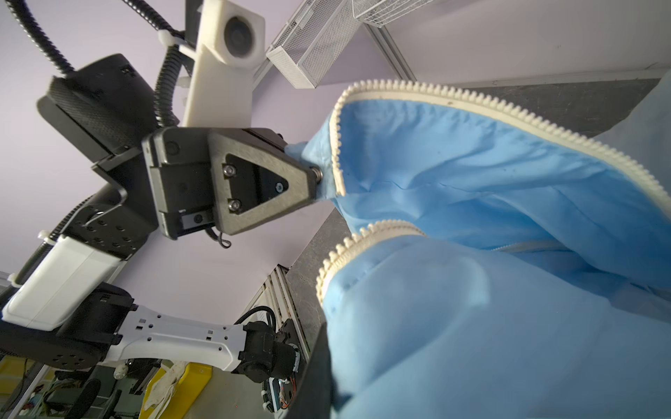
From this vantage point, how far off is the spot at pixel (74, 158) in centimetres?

49.9cm

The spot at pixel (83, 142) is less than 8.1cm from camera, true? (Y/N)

N

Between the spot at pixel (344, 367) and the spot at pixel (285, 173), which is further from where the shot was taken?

The spot at pixel (285, 173)

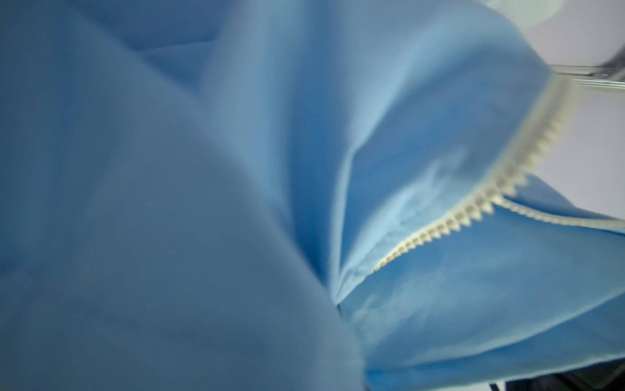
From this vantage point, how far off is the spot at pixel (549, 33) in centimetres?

48.7cm

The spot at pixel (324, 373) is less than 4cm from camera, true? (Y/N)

N

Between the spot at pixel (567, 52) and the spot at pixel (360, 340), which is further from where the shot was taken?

The spot at pixel (567, 52)

